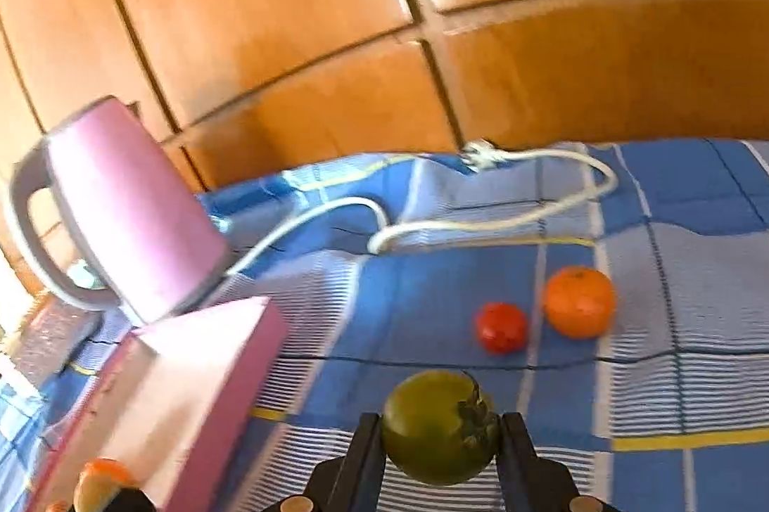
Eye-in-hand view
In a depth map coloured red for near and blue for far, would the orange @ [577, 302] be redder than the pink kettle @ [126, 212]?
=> yes
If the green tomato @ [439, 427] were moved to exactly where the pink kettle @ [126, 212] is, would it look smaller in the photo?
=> yes
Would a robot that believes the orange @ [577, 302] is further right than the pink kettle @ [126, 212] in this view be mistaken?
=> no
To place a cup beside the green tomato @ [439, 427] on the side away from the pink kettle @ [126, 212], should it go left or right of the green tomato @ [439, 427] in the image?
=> right
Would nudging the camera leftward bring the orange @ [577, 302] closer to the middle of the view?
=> no
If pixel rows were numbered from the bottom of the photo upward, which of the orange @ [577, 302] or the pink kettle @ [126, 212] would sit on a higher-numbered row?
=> the pink kettle
